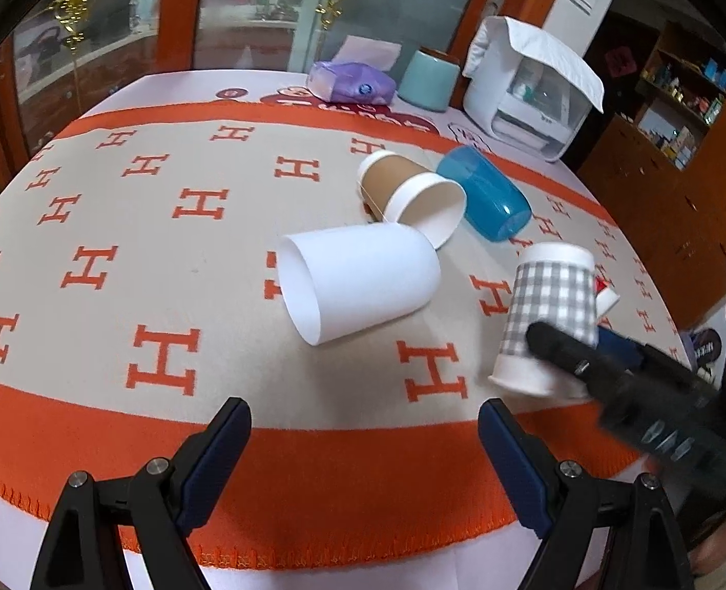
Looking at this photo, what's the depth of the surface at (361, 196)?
11.9 in

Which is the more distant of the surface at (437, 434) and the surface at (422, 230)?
The surface at (422, 230)

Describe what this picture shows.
Black gripper jaws are in front of a round table with an orange-and-cream cloth, where several cups lie on their sides and a checked cup stands upside down.

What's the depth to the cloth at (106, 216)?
8.2 in

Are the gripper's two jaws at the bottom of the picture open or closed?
The gripper's jaws are open.

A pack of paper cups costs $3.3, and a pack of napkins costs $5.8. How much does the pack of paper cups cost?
The pack of paper cups costs $3.3.

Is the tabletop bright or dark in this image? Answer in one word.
Bright

